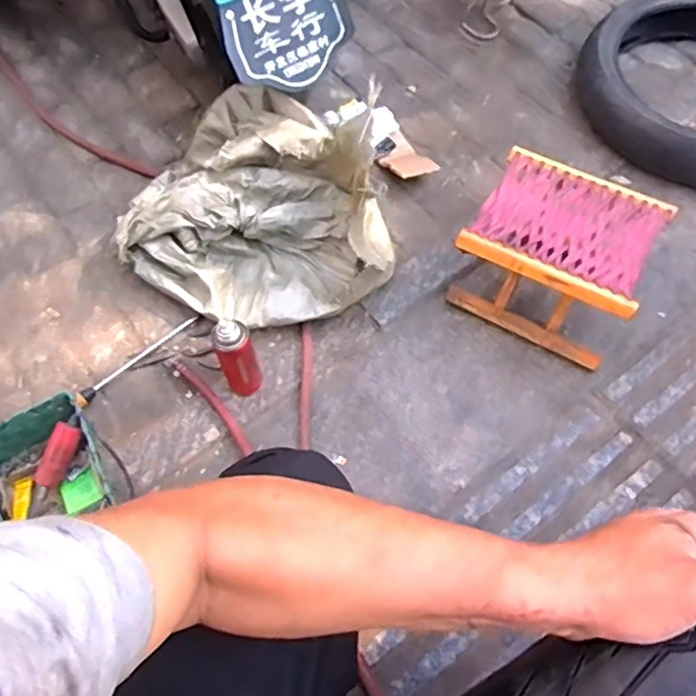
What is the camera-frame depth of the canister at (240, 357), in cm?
101.9
